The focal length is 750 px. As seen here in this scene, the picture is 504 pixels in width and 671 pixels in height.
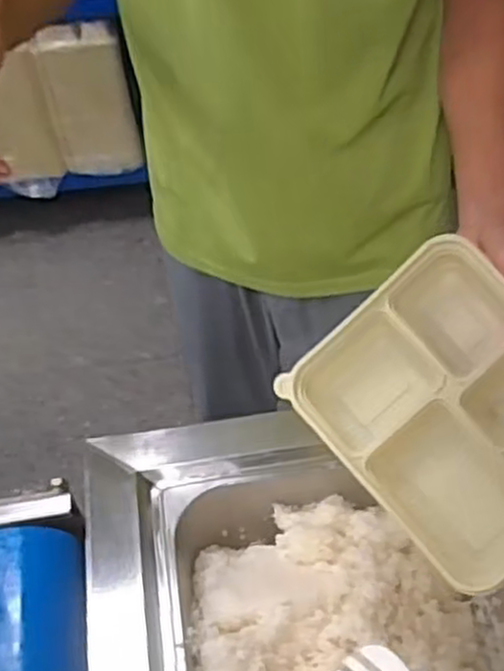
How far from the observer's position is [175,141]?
846 millimetres

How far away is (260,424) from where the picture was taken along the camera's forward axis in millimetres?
1101

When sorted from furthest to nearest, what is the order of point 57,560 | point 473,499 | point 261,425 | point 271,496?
point 261,425
point 271,496
point 57,560
point 473,499

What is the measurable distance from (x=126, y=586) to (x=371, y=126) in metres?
0.492

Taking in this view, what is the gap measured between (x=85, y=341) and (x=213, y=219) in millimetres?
1186

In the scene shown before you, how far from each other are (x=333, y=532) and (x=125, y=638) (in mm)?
234

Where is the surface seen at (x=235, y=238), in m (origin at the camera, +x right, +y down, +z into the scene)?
(-0.014, -0.099, 0.873)

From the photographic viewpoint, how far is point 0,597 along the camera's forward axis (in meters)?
0.647

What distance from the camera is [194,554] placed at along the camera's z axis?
2.417 ft

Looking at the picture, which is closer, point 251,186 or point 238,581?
point 238,581

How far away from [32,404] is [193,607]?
1.334m

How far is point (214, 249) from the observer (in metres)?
0.901

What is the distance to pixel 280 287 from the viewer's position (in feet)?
2.951

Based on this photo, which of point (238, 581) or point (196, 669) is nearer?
point (196, 669)

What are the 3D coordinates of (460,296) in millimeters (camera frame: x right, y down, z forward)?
(179, -33, 653)

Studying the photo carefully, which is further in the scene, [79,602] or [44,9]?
[44,9]

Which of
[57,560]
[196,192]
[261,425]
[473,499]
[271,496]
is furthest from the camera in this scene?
[261,425]

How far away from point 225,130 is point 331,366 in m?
0.266

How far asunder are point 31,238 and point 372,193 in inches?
63.01

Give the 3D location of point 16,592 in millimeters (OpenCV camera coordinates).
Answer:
(-204, 223, 653)

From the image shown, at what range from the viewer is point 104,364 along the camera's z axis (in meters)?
1.965

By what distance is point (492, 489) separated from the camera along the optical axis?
592mm

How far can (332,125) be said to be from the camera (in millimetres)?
764
